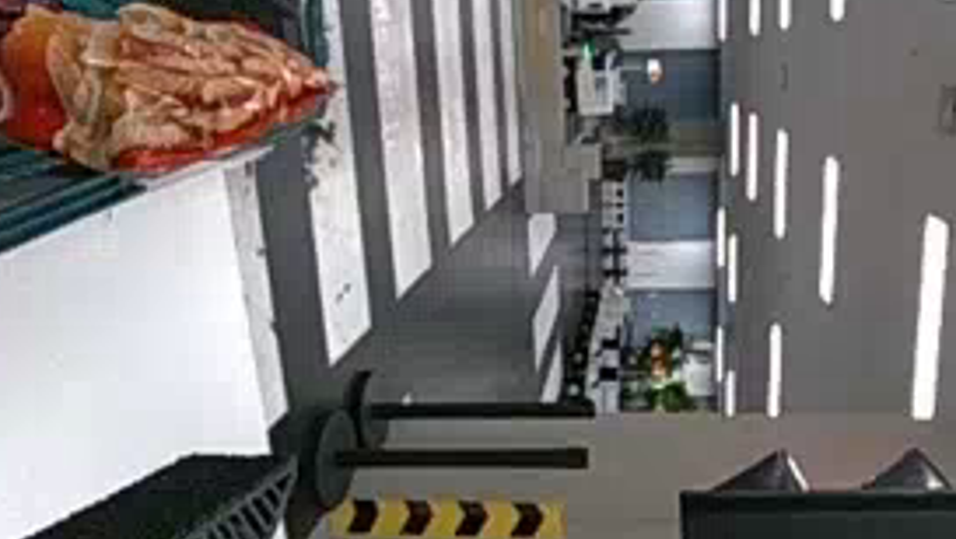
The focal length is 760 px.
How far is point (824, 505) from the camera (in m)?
1.751
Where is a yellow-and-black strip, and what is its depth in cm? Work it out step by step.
Pixel: (372, 519)
Edge pixels: (330, 518), (562, 524)
Span in the image = √((562 − 330)² + (524 − 518)²) = 232 px
Actual span ≈ 78.7 cm
Depth = focal length × actual span ÷ span in the image = 760 × 78.7 ÷ 232 = 257.8 cm
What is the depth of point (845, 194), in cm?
599.9
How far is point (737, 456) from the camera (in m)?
2.869
